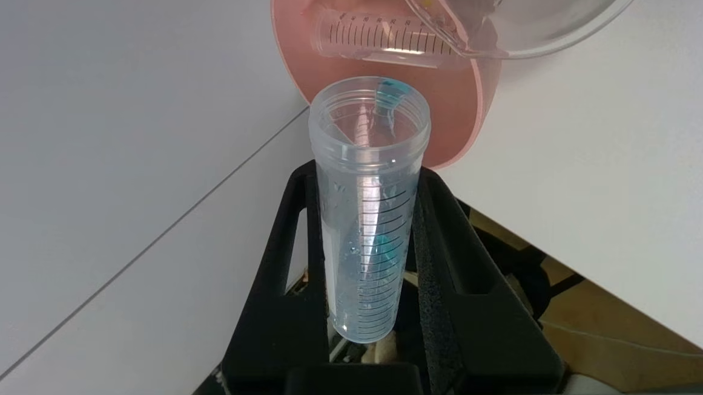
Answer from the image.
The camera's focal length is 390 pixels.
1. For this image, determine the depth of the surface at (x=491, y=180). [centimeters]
34.3cm.
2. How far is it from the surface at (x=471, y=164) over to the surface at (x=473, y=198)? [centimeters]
4.5cm.
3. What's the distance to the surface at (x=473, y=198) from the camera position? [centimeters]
37.8cm.
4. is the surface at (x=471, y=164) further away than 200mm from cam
Yep.
